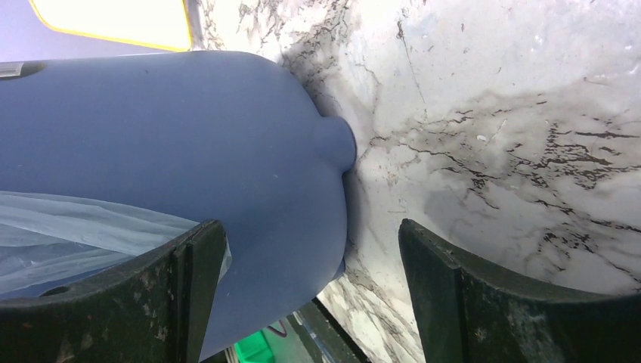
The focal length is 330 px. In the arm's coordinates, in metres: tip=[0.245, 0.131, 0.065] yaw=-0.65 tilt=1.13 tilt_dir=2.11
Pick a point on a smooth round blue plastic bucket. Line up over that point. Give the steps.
Smooth round blue plastic bucket: pixel (189, 136)
Going straight down, the gripper lands at: (405, 195)
Offset right in the image ≈ -0.052 m
Offset up in the image ≈ 0.032 m
Image right, in the arm's axes = (cos(yaw), sin(yaw)) = (cos(-0.65), sin(-0.65)) = (0.796, -0.605)
Image up, in the arm's axes = (-sin(yaw), cos(yaw)) = (0.605, 0.796)
Move = offset right × image right + offset up × image up = -0.052 × (0.796, -0.605) + 0.032 × (0.605, 0.796) = (-0.022, 0.057) m
New position = tip + move = (0.245, 0.131) + (-0.022, 0.057) = (0.223, 0.188) m
Distance to move = √((-0.022)² + 0.057²) = 0.061 m
Lined up before the move (within 0.02 m)? 0.061 ≥ 0.02, so no
